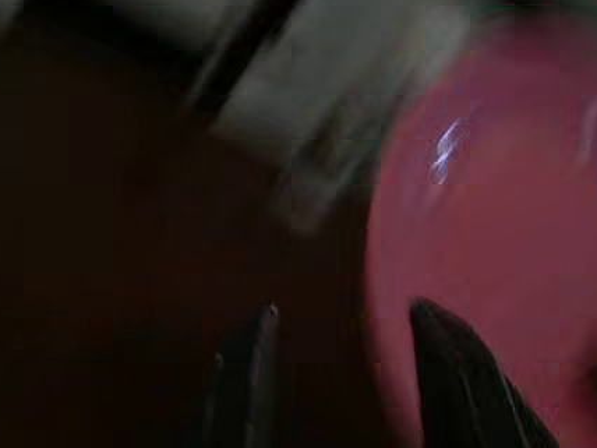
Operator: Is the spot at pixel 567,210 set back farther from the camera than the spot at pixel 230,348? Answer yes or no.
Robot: yes
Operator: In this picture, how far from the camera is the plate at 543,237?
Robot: Estimated at 25.2 cm.
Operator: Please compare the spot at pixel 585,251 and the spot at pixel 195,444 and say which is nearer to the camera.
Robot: The spot at pixel 195,444 is nearer the lens.
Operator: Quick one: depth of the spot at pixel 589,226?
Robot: Depth: 26.2 cm.
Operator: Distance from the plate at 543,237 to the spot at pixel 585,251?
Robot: Approximately 2.5 cm.
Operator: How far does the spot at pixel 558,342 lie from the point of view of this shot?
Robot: 24.9 cm, roughly.
